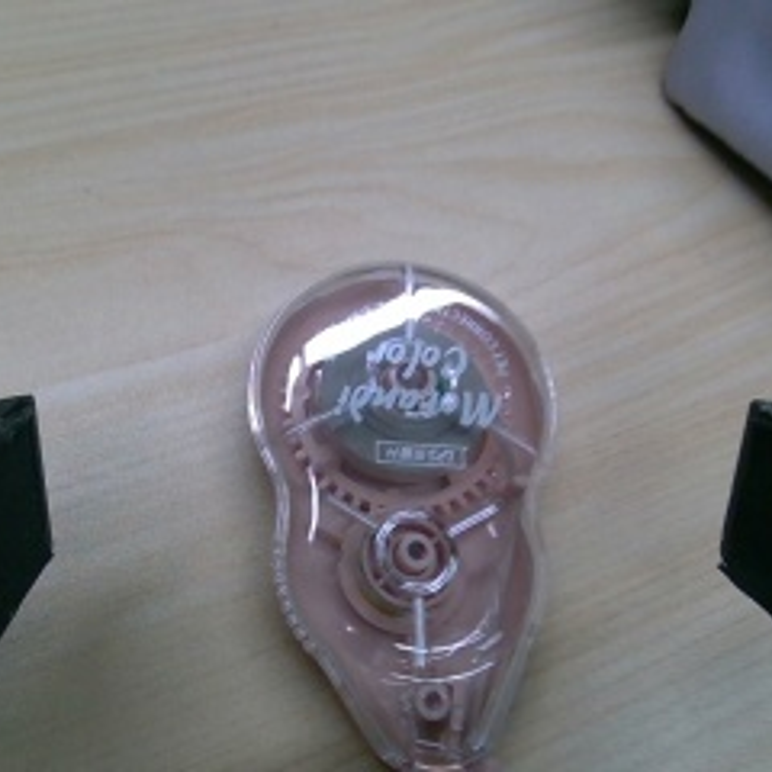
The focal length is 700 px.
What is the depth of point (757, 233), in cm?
16.0
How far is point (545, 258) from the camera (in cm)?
15.0
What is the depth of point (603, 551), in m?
0.118
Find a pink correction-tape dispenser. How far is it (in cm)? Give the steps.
Position in the image: (400, 377)
Edges: (278, 517), (532, 517)
Size in the image = 532 - 278 = 254 px
Physical size ~ 3.9 cm
Depth = focal length * physical size / size in the image = 700 * 3.9 / 254 = 10.7 cm
